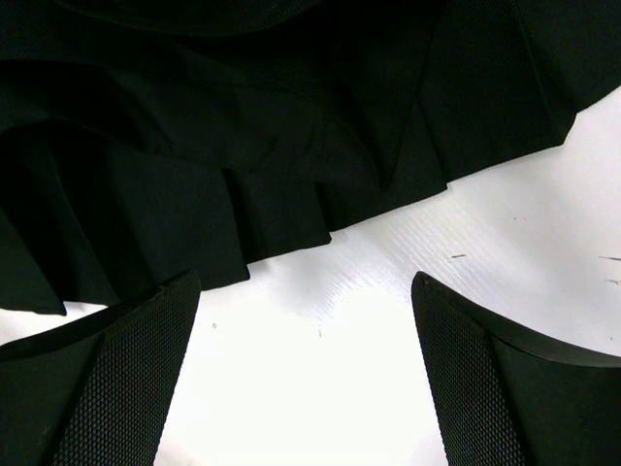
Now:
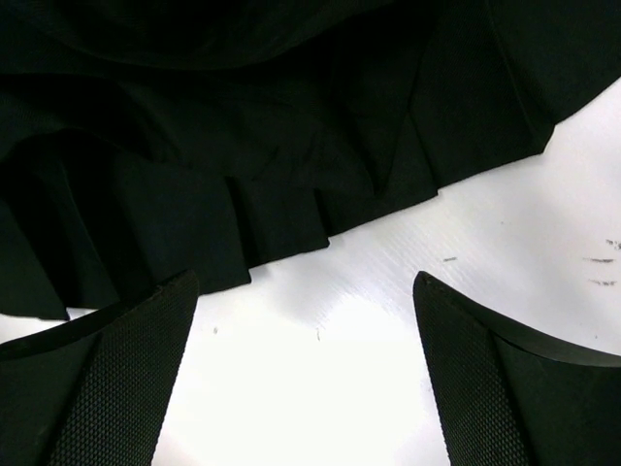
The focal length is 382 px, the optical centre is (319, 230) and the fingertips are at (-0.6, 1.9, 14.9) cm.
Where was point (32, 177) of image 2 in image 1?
[21, 167]
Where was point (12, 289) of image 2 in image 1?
[5, 284]
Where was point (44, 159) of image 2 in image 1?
[32, 149]
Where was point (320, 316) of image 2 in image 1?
[322, 313]
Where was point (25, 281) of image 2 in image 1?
[18, 275]
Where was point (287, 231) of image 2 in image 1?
[287, 226]
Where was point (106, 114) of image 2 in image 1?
[93, 102]
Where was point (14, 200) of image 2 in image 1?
[1, 192]
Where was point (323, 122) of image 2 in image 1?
[325, 109]
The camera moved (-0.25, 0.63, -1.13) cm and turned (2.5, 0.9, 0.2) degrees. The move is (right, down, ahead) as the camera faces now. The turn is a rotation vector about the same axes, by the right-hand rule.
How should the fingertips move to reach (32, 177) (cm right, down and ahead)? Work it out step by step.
Same point in image 1: (21, 167)
Lens distortion: small
Without the rotation = (21, 167) rotated by (-2.5, -0.9, -0.2) degrees = (13, 184)
Disparity in x = 13 - 32 = -19 px
Pixels from centre = 13 - 319 = -306 px
Depth = (focal length * move right - pixels from centre * move ahead) / disparity = (382 * (-0.25) - (-306) * (-1.13)) / (-19) = (-95.5 - 345.78) / (-19) = -441.28 / (-19) = 23.2 cm
Right of the camera ~ -17.7 cm
Down from the camera ~ -3.3 cm
From the fingertips = (right, down, depth) - fingertips = (-17.7, -3.3, 23.2) - (-0.6, 1.9, 14.9) = (-17.1, -5.2, 8.3) cm
Between the fingers? no
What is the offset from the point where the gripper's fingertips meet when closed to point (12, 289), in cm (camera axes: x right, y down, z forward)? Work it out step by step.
Same point in image 1: (5, 284)
Lens distortion: small
Without the rotation = (5, 284) rotated by (-2.5, -0.9, -0.2) degrees = (-7, 303)
Disparity in x = -7 - 12 = -19 px
Pixels from centre = -7 - 319 = -326 px
Depth = (focal length * move right - pixels from centre * move ahead) / disparity = (382 * (-0.25) - (-326) * (-1.13)) / (-19) = (-95.5 - 368.38) / (-19) = -463.88 / (-19) = 24.4 cm
Right of the camera ~ -19.9 cm
Down from the camera ~ 3.9 cm
From the fingertips = (right, down, depth) - fingertips = (-19.9, 3.9, 24.4) - (-0.6, 1.9, 14.9) = (-19.3, 2.0, 9.5) cm
Between the fingers? no
